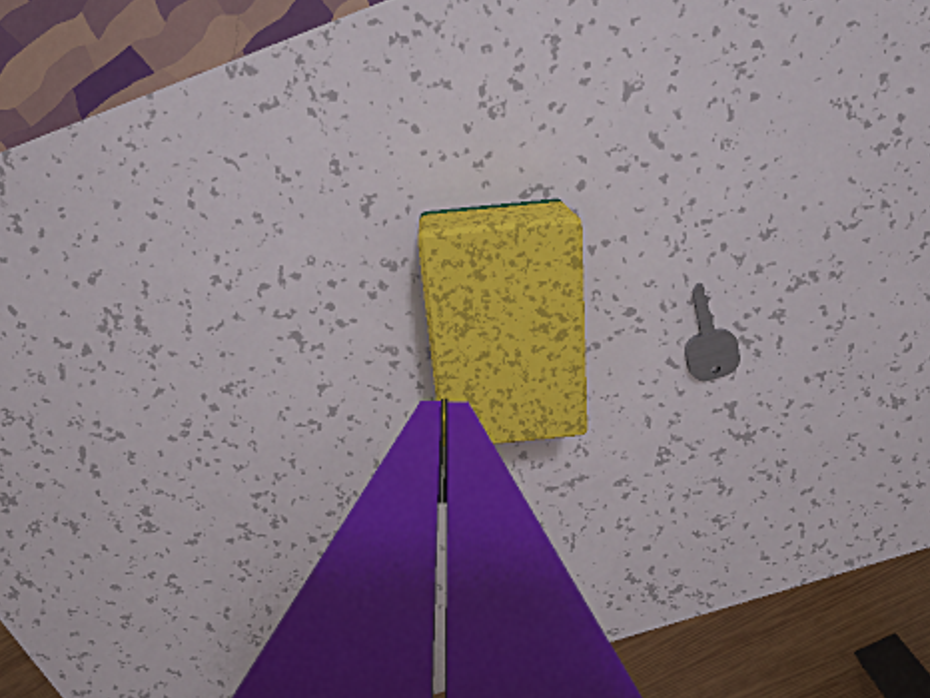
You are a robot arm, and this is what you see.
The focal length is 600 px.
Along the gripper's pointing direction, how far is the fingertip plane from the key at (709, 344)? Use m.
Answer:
Depth-wise, along the approach, the key at (709, 344) lies in front of the fingers by 0.102 m.
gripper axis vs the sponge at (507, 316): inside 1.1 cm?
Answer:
no
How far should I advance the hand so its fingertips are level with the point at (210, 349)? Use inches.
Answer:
The remaining forward travel before the fingers are even with the point at (210, 349) is 3.9 in.
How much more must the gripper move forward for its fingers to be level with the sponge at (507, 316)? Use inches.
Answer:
For the fingertips to be even with the sponge at (507, 316), the arm must advance 2.6 in.
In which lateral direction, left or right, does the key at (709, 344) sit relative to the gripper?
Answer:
The key at (709, 344) lies to the gripper's right.
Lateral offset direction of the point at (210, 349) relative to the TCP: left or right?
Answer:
To line up with the point at (210, 349), the gripper must shift left.
